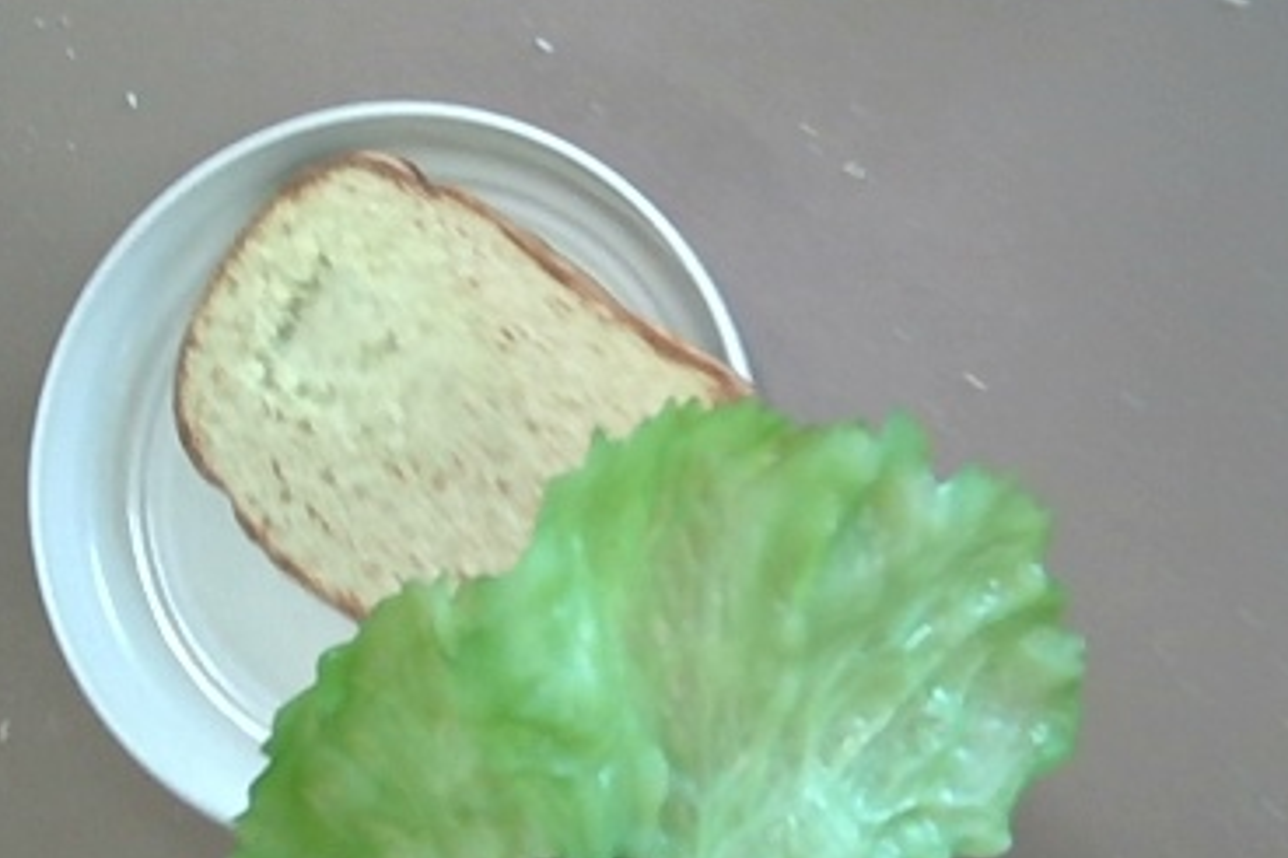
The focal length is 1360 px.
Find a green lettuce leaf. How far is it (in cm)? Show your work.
Position in the image: (771, 663)
Endpoints: (251, 807), (1062, 602)
Size in pixels = sqrt((1062 - 251)**2 + (807 - 602)**2) = 837 px
Actual size ~ 10.8 cm
Depth = focal length * actual size / size in pixels = 1360 * 10.8 / 837 = 17.5 cm
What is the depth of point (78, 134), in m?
0.407
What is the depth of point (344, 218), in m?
0.364
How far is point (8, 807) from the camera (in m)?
0.387
